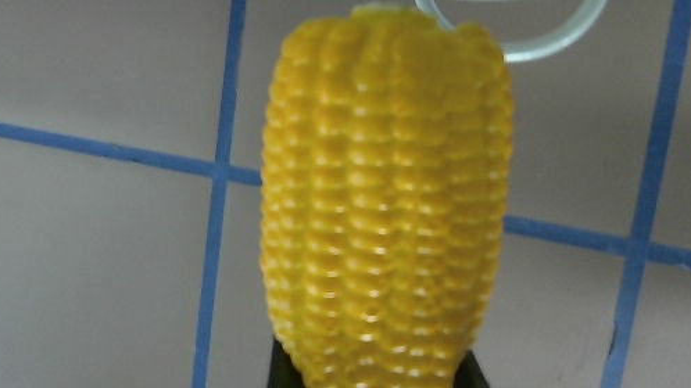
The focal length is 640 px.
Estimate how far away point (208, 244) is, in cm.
40.1
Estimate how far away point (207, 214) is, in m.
0.40
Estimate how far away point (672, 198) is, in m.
0.33
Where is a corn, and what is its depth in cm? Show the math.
Pixel: (387, 136)
Edge pixels: (263, 233), (500, 242)
Span in pixels = sqrt((500 - 263)^2 + (242 - 233)^2) = 237 px
True span: about 4.5 cm
Depth = focal length * true span / span in pixels = 640 * 4.5 / 237 = 12.2 cm
